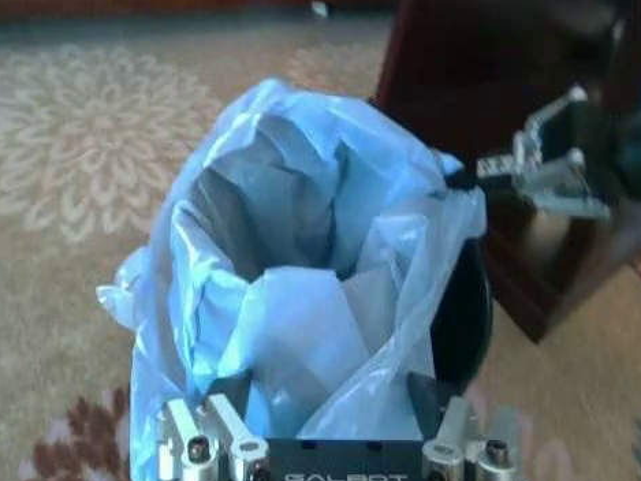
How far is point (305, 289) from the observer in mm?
230

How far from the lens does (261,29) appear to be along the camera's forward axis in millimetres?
1122

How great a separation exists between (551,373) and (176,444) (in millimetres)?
664

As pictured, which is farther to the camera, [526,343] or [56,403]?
[526,343]

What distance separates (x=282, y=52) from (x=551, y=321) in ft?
2.41

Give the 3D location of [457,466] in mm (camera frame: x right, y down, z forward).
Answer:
(38, 47, 123)

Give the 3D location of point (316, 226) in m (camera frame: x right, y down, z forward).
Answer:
(-0.004, -0.009, 0.370)

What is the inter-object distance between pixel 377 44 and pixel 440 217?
3.370 feet

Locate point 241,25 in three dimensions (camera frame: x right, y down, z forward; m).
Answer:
(-0.198, -0.403, 1.105)

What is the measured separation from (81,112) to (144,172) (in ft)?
0.53

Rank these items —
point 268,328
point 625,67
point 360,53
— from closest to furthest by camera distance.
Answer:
point 268,328 < point 625,67 < point 360,53

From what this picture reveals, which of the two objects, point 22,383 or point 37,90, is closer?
point 22,383

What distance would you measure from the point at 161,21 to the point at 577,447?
1.01 m

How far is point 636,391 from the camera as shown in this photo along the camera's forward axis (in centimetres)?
68.3

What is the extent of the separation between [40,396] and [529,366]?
0.64 meters

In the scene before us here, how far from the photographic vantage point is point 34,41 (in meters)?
0.84

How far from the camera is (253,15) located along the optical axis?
1152 millimetres

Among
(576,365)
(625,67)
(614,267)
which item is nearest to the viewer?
(625,67)

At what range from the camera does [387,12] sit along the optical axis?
1409 millimetres

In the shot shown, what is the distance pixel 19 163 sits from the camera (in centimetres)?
64.3

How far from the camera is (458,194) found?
1.125ft

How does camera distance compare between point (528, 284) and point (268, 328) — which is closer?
point (268, 328)

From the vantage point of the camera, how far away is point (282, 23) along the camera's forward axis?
1165mm
